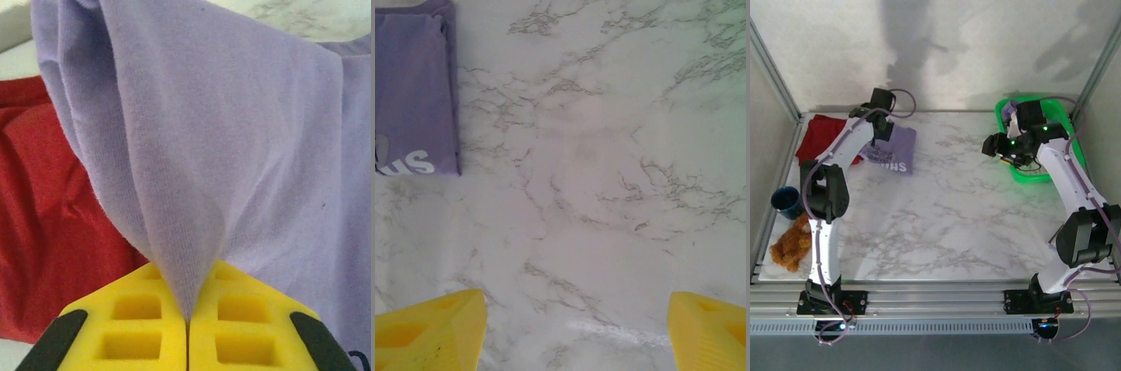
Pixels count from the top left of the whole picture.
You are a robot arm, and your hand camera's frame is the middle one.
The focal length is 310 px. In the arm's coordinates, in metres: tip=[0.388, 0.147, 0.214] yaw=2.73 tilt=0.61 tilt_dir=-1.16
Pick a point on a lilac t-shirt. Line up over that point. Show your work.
Lilac t-shirt: pixel (389, 93)
Spot straight below the gripper: (682, 223)
Error right in the image ≈ -0.333 m
Error up in the image ≈ 0.146 m
Image right, in the arm's axes = (cos(yaw), sin(yaw)) = (cos(2.73), sin(2.73)) = (-0.916, 0.400)
Image up, in the arm's axes = (-sin(yaw), cos(yaw)) = (-0.400, -0.916)
Move = error right × image right + error up × image up = -0.333 × (-0.916, 0.400) + 0.146 × (-0.400, -0.916) = (0.247, -0.267) m
New position = tip + move = (0.388, 0.147) + (0.247, -0.267) = (0.635, -0.120) m
Length of the move = √(0.247² + (-0.267)²) = 0.364 m
Lined up before moving (within 0.02 m)? 0.364 ≥ 0.02, so no
